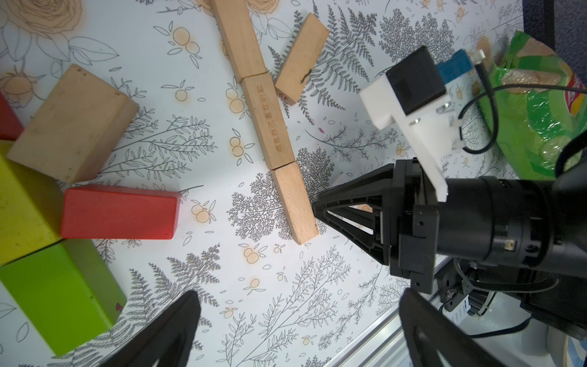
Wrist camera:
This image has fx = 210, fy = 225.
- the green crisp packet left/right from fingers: 31.8 cm to the right.
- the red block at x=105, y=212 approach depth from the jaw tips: 4.4 cm.
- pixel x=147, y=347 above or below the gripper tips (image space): Below.
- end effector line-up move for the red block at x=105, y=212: 11.9 cm to the left and 1.5 cm up.
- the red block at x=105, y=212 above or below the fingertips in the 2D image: Above.
